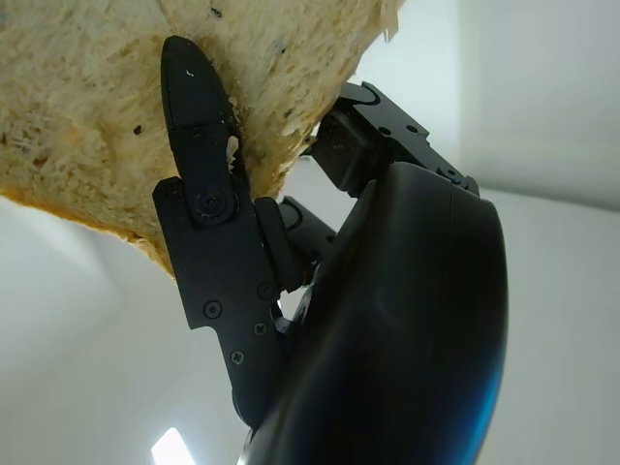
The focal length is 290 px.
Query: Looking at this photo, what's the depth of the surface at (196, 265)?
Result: The surface at (196, 265) sits about 3.0 inches away.
